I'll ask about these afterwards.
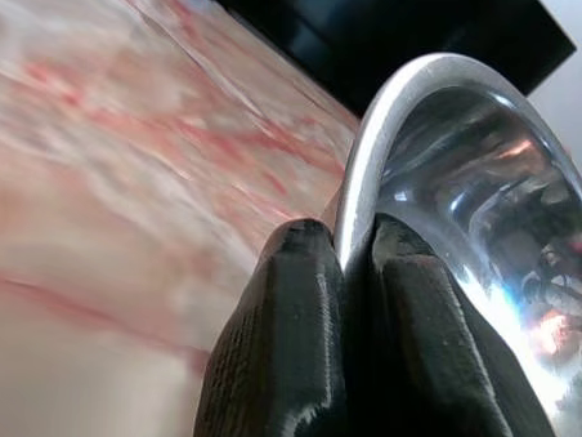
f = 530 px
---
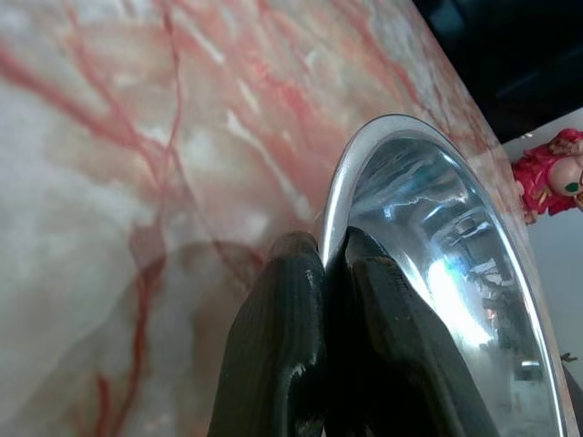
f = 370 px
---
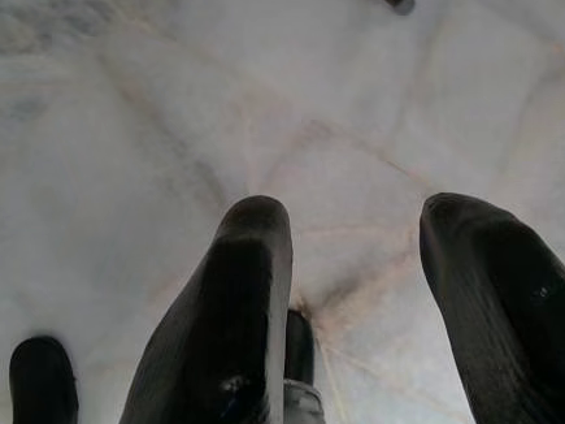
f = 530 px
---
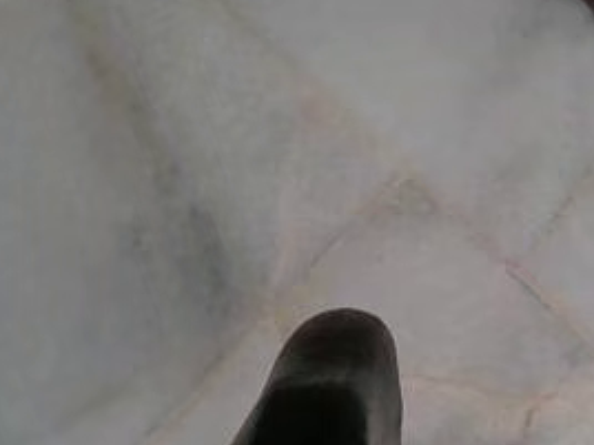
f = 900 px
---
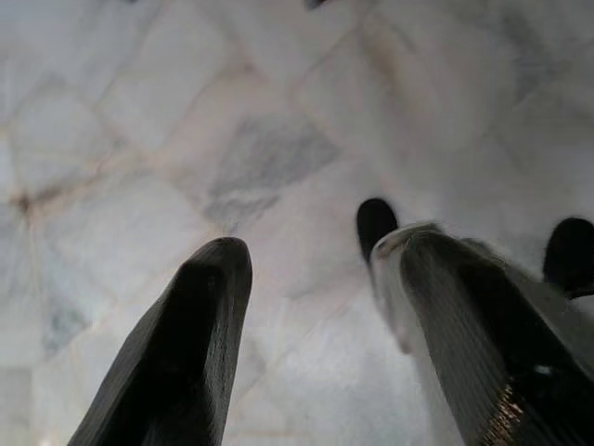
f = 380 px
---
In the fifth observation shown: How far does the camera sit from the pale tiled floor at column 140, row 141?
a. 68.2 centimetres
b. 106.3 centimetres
a
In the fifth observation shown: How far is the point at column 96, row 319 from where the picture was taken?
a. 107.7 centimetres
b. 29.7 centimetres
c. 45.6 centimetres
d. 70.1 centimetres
d
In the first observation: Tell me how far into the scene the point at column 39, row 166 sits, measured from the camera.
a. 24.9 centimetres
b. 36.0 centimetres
a
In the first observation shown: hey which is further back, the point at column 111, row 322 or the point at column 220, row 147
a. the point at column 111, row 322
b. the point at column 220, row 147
b
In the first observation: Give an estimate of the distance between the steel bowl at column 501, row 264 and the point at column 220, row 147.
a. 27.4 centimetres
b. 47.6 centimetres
a
